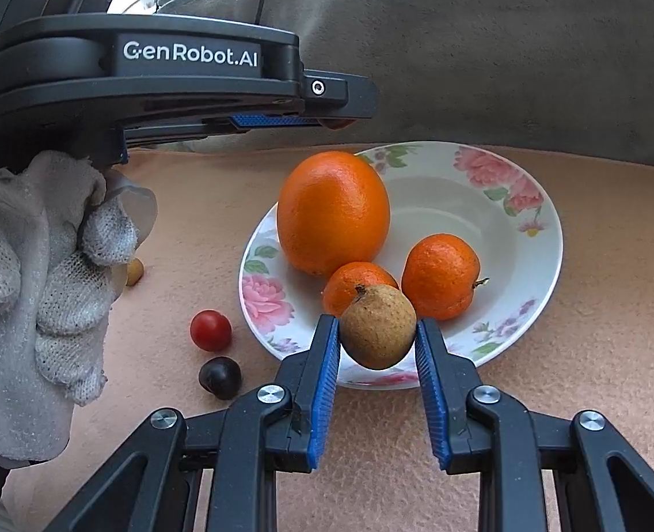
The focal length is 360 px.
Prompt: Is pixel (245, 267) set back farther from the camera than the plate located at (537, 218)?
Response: yes

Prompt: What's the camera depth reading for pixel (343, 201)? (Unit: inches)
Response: 7 in

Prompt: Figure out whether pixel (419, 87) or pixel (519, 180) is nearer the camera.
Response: pixel (519, 180)

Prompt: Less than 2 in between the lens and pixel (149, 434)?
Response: no

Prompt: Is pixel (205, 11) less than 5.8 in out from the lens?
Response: no

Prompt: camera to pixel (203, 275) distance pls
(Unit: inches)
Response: 10 in

